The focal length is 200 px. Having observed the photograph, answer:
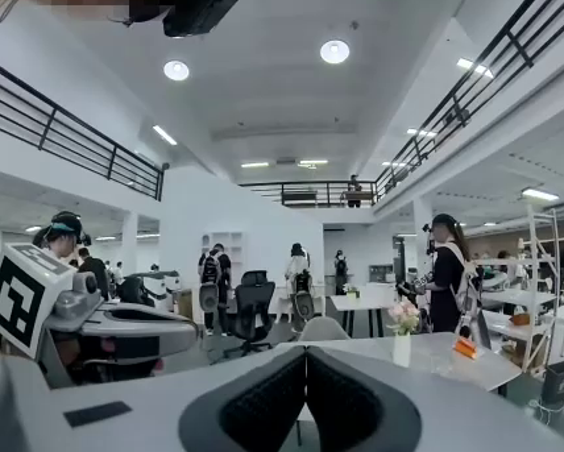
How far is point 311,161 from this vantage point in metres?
8.029

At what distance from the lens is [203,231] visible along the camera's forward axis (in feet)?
14.077

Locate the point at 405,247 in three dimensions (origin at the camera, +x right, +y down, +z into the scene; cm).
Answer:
(465.4, 72.5, 663.3)

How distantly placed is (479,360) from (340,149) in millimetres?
7796

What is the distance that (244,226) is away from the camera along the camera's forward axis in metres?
4.220

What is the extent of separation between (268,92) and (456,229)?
5.591 metres

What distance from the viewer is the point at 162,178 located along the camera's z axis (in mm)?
4784

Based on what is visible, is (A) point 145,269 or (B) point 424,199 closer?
(B) point 424,199

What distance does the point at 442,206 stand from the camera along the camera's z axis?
4072 millimetres

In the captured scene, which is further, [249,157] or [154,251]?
[249,157]

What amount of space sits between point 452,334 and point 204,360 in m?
2.599

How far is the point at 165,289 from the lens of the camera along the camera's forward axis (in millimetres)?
3452

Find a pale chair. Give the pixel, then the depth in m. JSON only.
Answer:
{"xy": [320, 330], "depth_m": 1.342}

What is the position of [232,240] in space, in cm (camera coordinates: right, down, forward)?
(-104.0, 29.4, 415.9)

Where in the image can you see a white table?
[492,364]

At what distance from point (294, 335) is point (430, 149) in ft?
14.075

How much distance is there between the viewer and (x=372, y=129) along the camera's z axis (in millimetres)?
5410

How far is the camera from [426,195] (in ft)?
9.936
